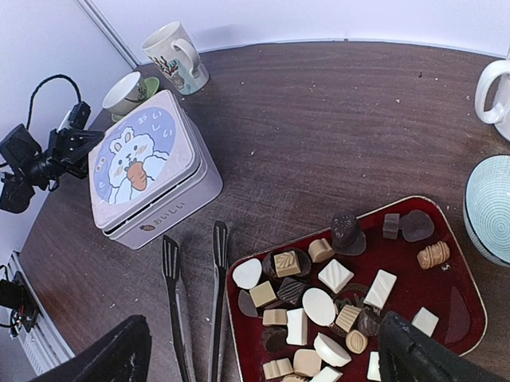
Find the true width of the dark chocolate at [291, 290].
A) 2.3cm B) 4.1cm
A
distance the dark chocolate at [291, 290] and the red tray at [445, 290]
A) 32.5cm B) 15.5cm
B
